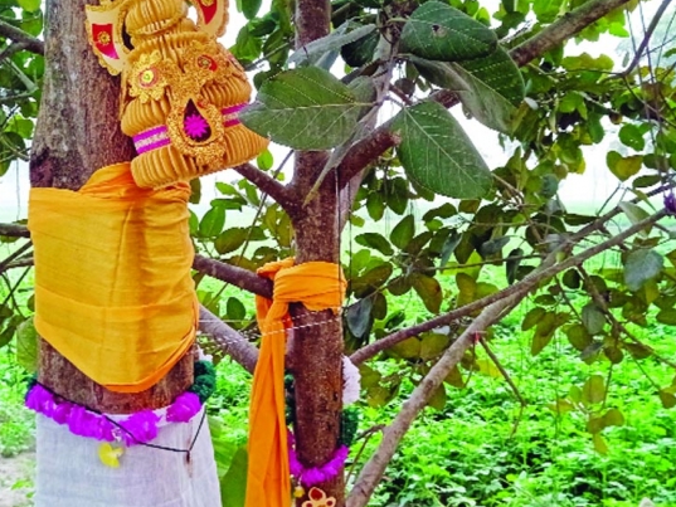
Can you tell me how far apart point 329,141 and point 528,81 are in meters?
0.49

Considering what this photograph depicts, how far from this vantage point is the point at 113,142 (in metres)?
0.49

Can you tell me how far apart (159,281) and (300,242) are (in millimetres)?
215

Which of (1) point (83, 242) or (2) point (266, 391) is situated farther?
(2) point (266, 391)

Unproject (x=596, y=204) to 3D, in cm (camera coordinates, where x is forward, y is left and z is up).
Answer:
(118, -39, 7)

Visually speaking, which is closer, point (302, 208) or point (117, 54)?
point (117, 54)

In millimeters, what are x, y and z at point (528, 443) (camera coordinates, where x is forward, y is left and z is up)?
(2701, -648, -649)

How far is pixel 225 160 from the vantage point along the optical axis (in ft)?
1.53

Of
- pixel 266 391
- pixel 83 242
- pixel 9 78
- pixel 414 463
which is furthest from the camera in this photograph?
pixel 414 463

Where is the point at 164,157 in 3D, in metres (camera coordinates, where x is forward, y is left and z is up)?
(0.45, 0.10, 0.06)

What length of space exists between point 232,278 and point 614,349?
0.53 metres

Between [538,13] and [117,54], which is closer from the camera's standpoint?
[117,54]

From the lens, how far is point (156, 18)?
0.46 meters

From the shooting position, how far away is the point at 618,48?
1237mm

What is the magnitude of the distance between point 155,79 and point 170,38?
33mm

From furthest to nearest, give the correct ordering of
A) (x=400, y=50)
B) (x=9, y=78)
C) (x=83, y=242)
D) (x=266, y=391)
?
(x=9, y=78)
(x=266, y=391)
(x=83, y=242)
(x=400, y=50)

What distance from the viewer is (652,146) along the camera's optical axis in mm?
986

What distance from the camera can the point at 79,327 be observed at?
49cm

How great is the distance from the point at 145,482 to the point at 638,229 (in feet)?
1.53

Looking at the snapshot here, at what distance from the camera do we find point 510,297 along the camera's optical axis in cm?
77

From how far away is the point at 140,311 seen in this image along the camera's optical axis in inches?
19.4

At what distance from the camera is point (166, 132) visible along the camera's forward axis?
0.45 metres

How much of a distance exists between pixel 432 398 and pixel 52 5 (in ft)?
1.94
